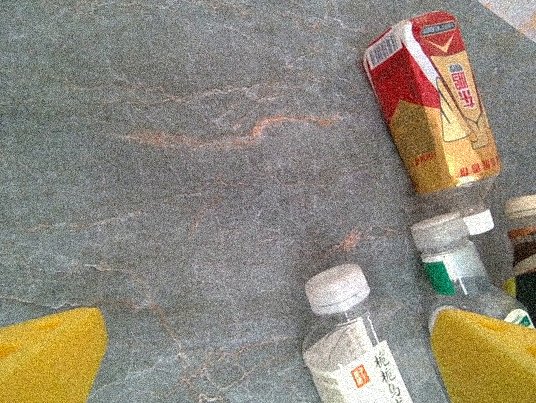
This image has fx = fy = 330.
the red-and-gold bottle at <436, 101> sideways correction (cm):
12.8 to the right
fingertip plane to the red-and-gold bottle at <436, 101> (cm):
19.2
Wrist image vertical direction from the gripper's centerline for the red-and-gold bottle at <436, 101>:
up
